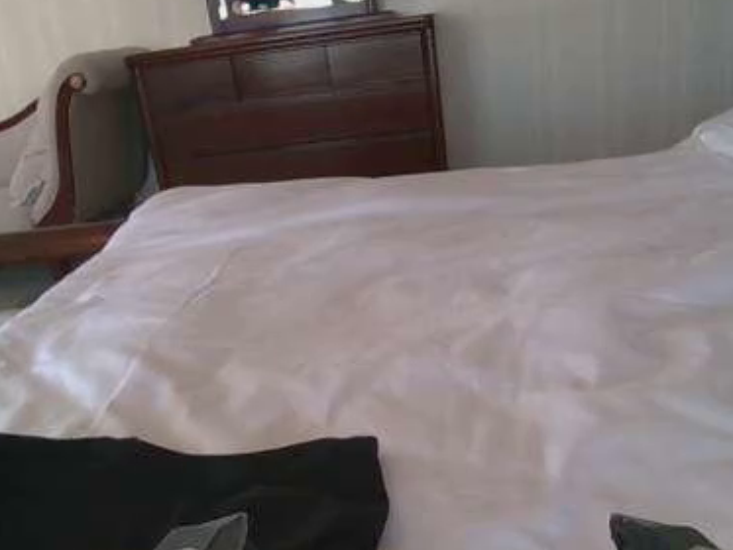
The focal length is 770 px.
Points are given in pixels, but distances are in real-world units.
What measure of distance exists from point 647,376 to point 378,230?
1.804 feet

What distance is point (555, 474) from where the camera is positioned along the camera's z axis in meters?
0.521

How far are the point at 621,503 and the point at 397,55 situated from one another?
259.6 centimetres

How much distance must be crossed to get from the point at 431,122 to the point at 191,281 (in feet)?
6.844

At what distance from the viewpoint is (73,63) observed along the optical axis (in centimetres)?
279.9

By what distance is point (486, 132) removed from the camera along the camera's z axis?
3.435 m

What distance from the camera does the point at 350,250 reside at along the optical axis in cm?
103.9

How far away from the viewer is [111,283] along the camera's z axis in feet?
3.593

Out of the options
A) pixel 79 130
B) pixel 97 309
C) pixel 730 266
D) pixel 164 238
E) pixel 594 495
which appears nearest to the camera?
pixel 594 495

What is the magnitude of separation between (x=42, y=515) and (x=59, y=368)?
1.149ft

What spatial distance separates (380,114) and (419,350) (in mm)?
2336

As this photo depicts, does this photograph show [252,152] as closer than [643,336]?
No

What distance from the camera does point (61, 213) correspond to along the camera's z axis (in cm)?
294.3

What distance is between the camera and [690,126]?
3321 mm

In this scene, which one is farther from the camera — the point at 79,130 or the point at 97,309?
the point at 79,130

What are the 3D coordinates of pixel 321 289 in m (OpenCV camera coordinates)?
(-0.053, 0.019, 0.926)

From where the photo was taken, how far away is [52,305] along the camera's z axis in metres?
1.050

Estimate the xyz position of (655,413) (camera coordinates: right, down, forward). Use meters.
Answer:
(0.220, 0.105, 0.570)

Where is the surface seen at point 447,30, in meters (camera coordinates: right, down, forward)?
(0.340, -1.015, 3.318)

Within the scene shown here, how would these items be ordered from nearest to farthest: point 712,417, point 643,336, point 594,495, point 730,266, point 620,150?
point 594,495 < point 712,417 < point 643,336 < point 730,266 < point 620,150

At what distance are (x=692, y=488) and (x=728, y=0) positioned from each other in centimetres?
321.6

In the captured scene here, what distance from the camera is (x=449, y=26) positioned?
3312mm

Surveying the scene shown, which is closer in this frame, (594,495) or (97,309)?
(594,495)
